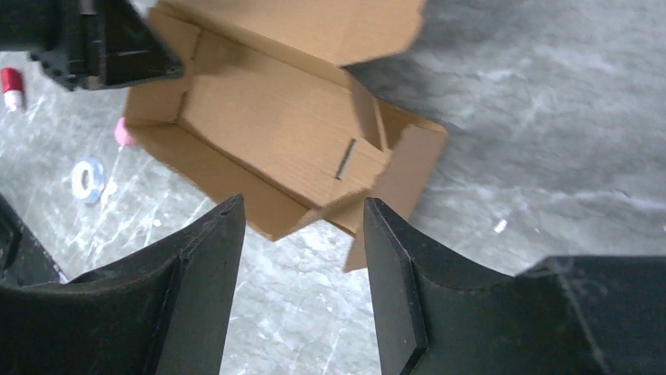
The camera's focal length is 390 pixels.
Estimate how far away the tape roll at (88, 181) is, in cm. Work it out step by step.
Actual span ≈ 4.8 cm
Edge pixels: (87, 158), (87, 203)
Apparent span = 203 - 158 = 45 px
Depth = focal length * actual span / apparent span = 390 * 4.8 / 45 = 41.6 cm
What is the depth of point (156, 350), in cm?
6.8
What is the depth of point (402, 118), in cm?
24.4
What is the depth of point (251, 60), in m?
0.309
